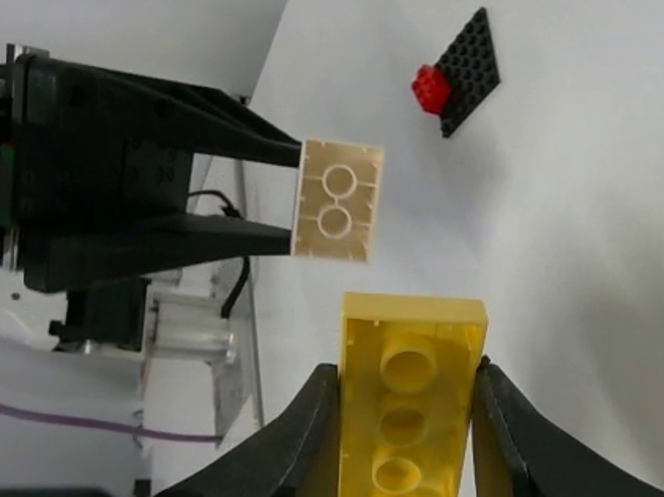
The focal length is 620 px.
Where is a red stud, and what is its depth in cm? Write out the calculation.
Position in the image: (432, 90)
Edges: (421, 107), (440, 71)
Span in pixels = √((440 - 421)² + (107 - 71)²) = 41 px
Actual span ≈ 2.2 cm
Distance from the camera = focal length · actual span / span in pixels = 620 · 2.2 / 41 = 33.3 cm
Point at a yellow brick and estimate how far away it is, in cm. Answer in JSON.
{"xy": [412, 351], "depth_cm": 13.7}
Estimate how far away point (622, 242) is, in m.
0.218
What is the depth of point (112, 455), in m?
1.429
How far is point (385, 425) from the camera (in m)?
0.145
